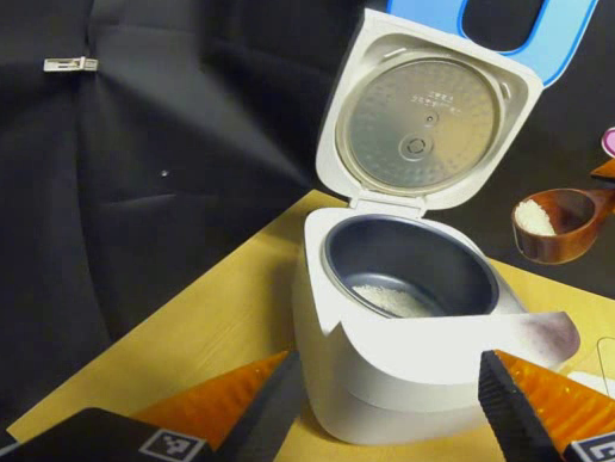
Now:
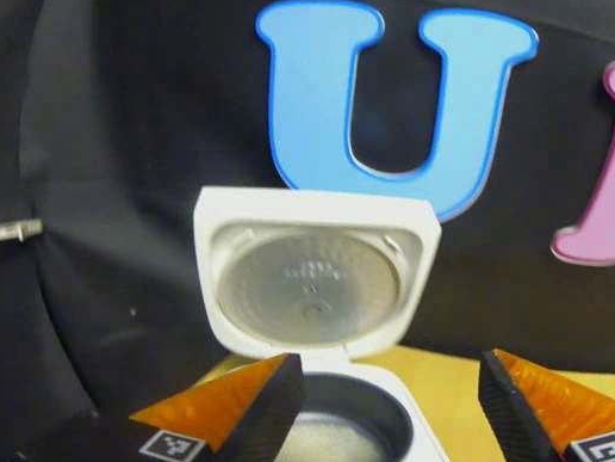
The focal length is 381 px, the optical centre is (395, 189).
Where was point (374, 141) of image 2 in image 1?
[481, 22]
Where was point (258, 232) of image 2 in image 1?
[409, 50]
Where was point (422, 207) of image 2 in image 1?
[528, 70]
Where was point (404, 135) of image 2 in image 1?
[507, 23]
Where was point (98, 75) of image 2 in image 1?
out of view
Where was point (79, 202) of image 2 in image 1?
[143, 49]
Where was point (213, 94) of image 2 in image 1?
out of view
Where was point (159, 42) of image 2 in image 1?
out of view
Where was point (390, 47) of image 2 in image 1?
out of view
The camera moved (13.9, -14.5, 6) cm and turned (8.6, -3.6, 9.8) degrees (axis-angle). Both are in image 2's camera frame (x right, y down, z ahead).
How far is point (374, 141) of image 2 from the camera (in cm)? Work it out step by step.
Match in image 1: (481, 22)
Lens distortion: too large to triangulate
Estimated depth ≈ 45.2 cm
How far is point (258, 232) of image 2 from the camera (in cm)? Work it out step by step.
Match in image 1: (409, 50)
Lens distortion: too large to triangulate
Estimated depth ≈ 32.6 cm
